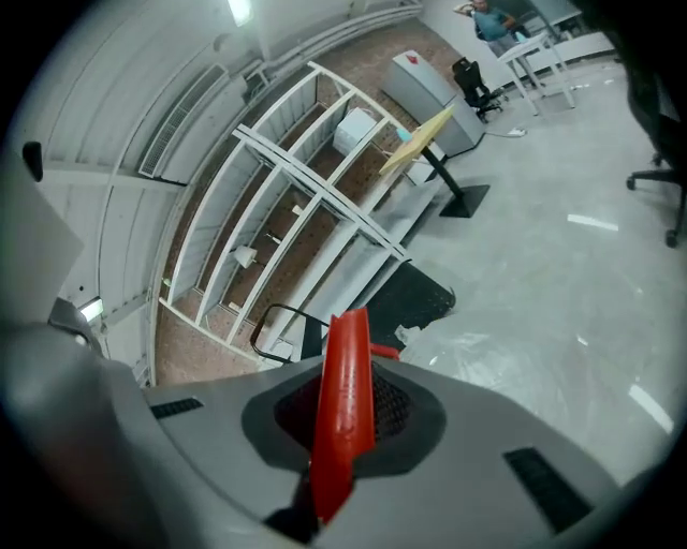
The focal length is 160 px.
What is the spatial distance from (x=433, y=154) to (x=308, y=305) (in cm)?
229.4

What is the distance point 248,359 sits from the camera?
2.52 metres

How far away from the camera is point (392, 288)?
1.21 metres

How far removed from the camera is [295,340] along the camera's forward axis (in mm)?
2447

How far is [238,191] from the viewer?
162.9 centimetres

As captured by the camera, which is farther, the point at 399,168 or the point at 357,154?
the point at 357,154

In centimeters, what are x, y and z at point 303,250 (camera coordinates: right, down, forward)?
(-58.3, -35.6, 214.6)

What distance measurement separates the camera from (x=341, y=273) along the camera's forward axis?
2274mm

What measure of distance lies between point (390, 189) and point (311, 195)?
42.88 inches

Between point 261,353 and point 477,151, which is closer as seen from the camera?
point 261,353

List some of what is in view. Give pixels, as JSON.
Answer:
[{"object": "red handle", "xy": [346, 403]}]

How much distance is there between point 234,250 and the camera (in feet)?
5.02

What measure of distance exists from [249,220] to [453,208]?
2021 mm

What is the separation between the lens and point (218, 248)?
1844 millimetres

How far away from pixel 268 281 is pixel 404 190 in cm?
234.2

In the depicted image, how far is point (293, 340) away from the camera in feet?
8.25

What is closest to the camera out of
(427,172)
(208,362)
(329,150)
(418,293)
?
(418,293)

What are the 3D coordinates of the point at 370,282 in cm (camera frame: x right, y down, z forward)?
(30.3, 7.5, 194.8)
